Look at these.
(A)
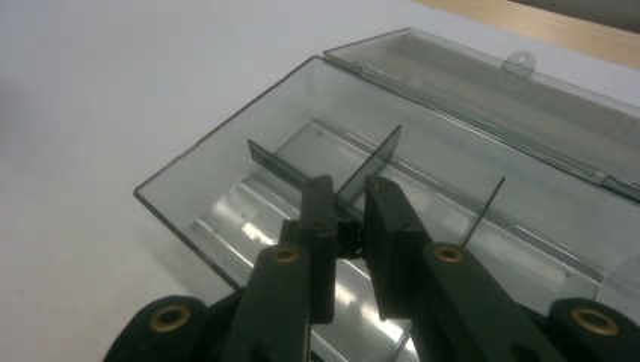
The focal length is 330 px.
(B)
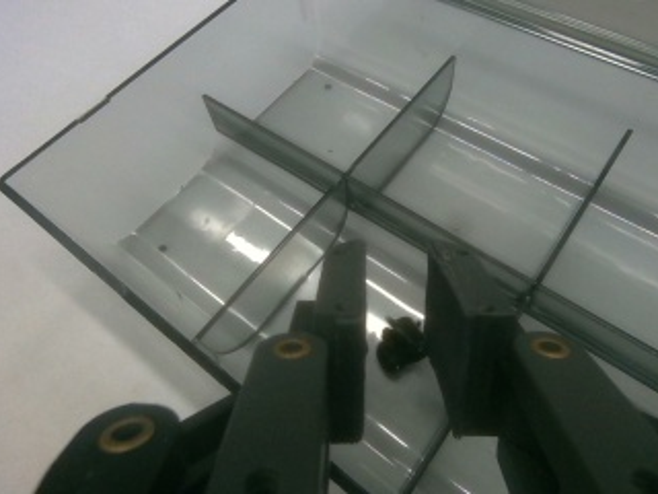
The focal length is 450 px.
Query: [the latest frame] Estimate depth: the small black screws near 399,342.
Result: Depth: 0.123 m.
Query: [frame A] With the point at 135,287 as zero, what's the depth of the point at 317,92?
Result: 0.047 m behind.
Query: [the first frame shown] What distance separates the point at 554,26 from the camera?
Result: 0.317 m.
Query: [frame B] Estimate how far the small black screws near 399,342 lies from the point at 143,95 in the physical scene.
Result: Around 0.103 m, point to point.
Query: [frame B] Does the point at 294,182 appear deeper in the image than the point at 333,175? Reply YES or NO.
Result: YES
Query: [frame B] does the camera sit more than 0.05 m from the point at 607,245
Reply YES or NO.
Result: YES
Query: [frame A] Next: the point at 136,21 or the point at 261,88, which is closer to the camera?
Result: The point at 261,88 is closest.
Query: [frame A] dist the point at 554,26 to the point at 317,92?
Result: Around 0.271 m, point to point.
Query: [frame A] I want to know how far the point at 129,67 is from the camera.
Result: Estimated at 0.265 m.
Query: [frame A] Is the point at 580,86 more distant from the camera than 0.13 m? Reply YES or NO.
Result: YES
